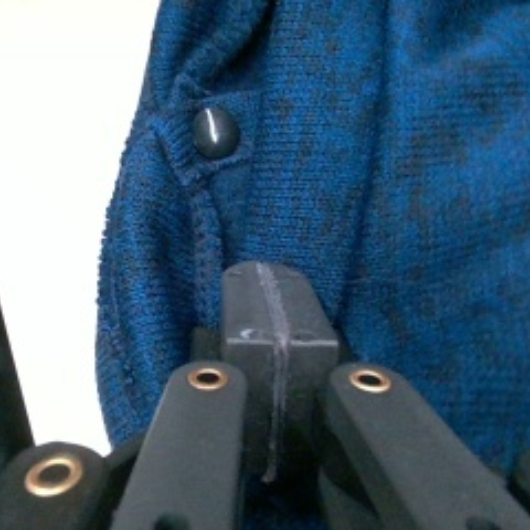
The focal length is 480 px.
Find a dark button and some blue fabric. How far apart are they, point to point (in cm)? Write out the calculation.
Dark button: pixel (217, 133), depth: about 12.9 cm
Blue fabric: pixel (451, 171), depth: about 11.3 cm
Offset in the image plane: about 5.6 cm
Depth offset = 12.9 - 11.3 = 1.6 cm
Straight-line distance = sqrt(offset in the image plane^2 + depth offset^2) = sqrt(5.6^2 + 1.6^2) = 5.8 cm
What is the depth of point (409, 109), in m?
0.122
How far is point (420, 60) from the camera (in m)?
0.133
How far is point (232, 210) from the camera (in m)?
0.127
